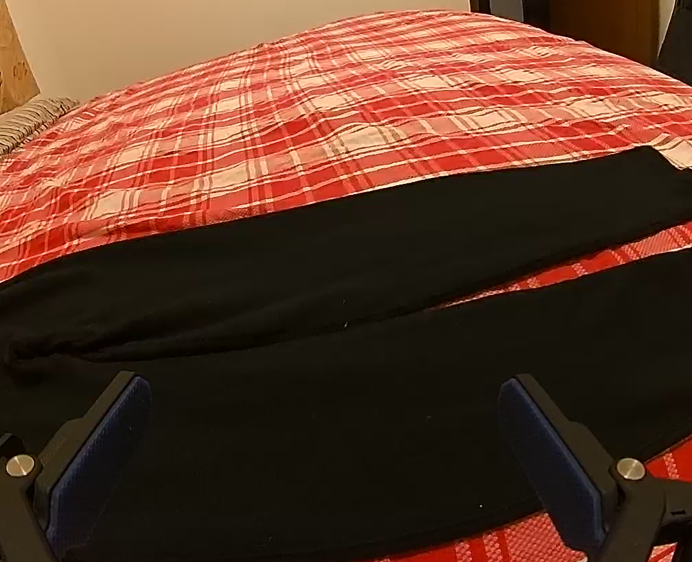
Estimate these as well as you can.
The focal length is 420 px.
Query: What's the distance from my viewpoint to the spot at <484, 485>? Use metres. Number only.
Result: 0.180
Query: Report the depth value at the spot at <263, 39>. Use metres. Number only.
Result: 1.915
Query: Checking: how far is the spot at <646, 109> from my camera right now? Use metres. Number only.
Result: 0.449
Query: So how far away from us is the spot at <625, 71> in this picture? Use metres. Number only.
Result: 0.586
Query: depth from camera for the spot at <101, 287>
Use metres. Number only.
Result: 0.340
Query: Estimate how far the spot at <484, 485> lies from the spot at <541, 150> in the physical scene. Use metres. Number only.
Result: 0.351
